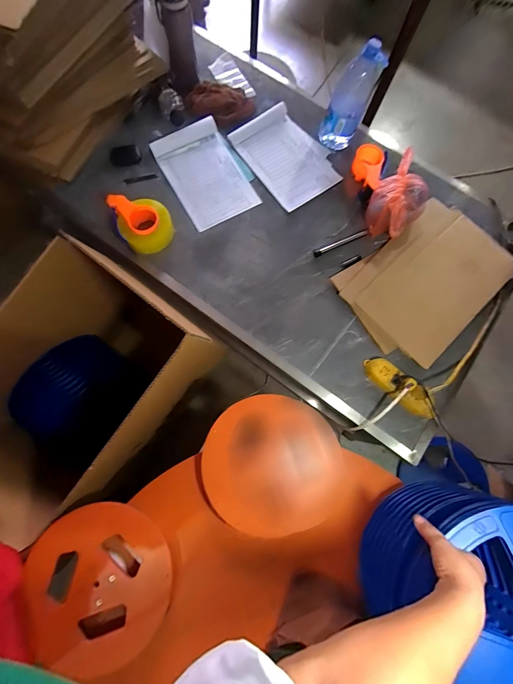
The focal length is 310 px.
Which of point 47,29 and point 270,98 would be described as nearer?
point 47,29

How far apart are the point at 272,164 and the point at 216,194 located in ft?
0.649

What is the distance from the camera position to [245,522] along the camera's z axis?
616 mm

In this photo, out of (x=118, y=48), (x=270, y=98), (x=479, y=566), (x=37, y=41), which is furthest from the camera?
(x=270, y=98)

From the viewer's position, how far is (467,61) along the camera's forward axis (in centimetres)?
143.4

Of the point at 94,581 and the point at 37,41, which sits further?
the point at 37,41

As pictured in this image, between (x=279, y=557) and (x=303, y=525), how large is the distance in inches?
3.44

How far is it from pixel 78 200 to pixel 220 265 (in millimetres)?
435

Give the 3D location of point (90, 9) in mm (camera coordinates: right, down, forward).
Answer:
(-386, -772, 726)

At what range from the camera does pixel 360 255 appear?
0.865m

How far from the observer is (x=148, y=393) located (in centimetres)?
63.0

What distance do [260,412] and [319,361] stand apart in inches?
9.06

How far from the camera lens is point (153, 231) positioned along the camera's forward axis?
0.809 metres

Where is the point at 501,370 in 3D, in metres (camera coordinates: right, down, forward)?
(1.048, 0.124, 1.332)

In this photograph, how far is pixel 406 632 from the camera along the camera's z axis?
287 mm

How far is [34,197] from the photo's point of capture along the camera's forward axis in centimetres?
107.0

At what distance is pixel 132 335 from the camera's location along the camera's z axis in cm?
111.6

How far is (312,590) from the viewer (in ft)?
1.944

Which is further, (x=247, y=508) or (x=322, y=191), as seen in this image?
(x=322, y=191)

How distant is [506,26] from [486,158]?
538 millimetres

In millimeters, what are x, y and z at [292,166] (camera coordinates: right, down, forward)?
(106, -521, 928)

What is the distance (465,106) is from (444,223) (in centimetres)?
122.6

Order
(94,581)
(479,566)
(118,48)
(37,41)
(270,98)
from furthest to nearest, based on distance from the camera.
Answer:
(270,98)
(118,48)
(37,41)
(94,581)
(479,566)
